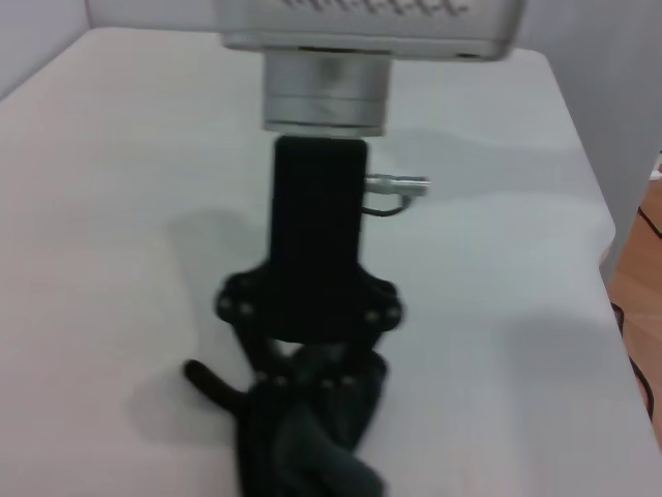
> I'm trying to tell which is farther from the camera, the spot at pixel (656, 269) or the spot at pixel (48, 415).
The spot at pixel (656, 269)
> Determine whether the spot at pixel (33, 425) is positioned farther from the camera than the spot at pixel (387, 208). (yes/no)
No
> For the spot at pixel (266, 319) and the spot at pixel (107, 391), whose distance to the camera is larger?
The spot at pixel (107, 391)
> Find the depth of the spot at pixel (523, 50). [centimetres]
83.0 centimeters
